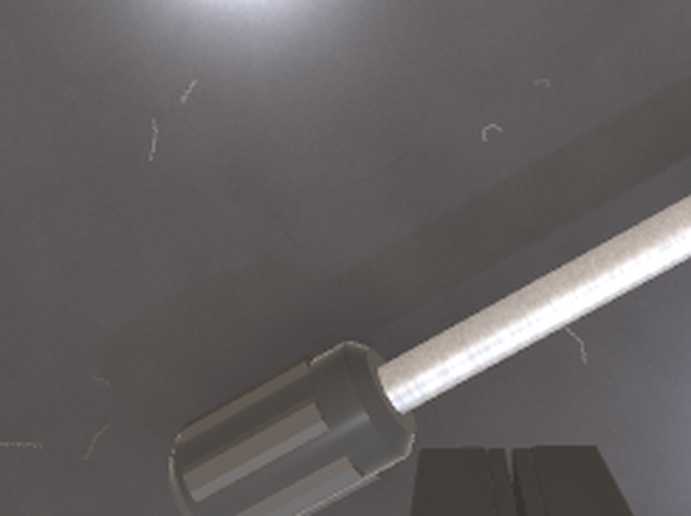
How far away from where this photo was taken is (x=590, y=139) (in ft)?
0.597

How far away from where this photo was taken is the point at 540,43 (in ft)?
0.578

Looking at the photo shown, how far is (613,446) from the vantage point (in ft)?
0.670

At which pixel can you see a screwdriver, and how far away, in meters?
(365, 398), 0.177 meters

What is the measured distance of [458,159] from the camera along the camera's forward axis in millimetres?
184

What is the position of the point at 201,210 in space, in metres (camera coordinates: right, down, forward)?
(-0.026, -0.009, 0.189)

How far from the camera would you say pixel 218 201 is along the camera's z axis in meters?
0.188

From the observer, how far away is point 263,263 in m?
0.192

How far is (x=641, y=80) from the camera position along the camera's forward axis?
0.584ft

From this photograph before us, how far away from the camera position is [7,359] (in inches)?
7.89
